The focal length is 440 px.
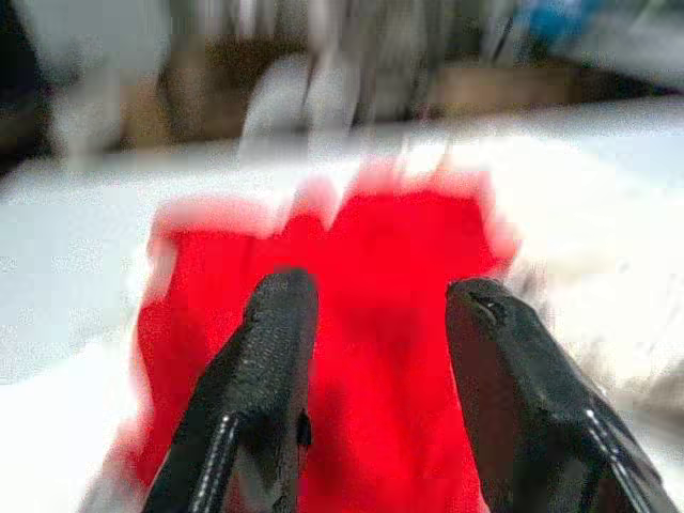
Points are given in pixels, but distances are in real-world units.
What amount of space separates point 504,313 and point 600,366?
221mm

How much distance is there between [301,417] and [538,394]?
0.115ft

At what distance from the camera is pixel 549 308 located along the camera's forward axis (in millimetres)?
290

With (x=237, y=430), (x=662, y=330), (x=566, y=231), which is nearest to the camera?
(x=237, y=430)

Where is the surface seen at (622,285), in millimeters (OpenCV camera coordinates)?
(185, 19, 285)

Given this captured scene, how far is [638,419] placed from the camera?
230mm

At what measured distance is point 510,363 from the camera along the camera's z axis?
0.216 feet

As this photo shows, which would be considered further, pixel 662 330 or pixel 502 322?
pixel 662 330

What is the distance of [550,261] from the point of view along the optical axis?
31.5 centimetres

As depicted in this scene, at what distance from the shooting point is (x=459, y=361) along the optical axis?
0.092 meters

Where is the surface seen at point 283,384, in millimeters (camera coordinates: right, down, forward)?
(-9, 18, 61)

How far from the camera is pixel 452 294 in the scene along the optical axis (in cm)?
9.5

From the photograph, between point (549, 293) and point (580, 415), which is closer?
point (580, 415)

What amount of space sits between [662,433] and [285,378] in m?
0.249

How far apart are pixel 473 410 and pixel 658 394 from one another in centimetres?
21.1

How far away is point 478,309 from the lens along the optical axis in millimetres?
80

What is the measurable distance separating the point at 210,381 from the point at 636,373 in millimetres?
259

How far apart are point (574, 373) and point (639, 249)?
31.2cm

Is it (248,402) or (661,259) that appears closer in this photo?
(248,402)

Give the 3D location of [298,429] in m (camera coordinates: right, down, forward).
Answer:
(-0.007, 0.027, 0.068)

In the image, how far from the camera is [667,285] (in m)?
0.281

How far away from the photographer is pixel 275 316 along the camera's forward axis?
7.3cm

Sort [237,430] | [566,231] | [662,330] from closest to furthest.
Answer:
[237,430] → [662,330] → [566,231]
